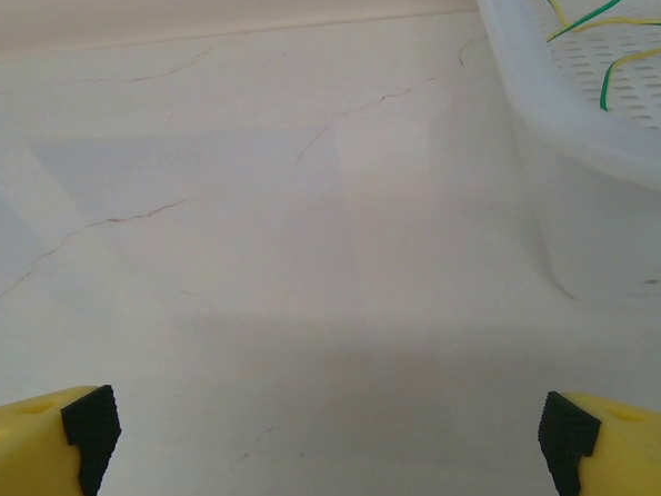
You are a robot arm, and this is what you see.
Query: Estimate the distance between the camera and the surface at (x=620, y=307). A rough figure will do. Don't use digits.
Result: seventeen centimetres
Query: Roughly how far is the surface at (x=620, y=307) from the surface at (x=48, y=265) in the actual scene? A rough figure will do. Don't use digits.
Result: twenty-eight centimetres
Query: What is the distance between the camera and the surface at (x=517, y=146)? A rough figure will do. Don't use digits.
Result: twenty-four centimetres
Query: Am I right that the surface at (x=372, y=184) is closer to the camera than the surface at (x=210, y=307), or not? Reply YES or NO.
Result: NO
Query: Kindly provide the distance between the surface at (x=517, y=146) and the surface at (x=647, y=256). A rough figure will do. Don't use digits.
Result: thirteen centimetres
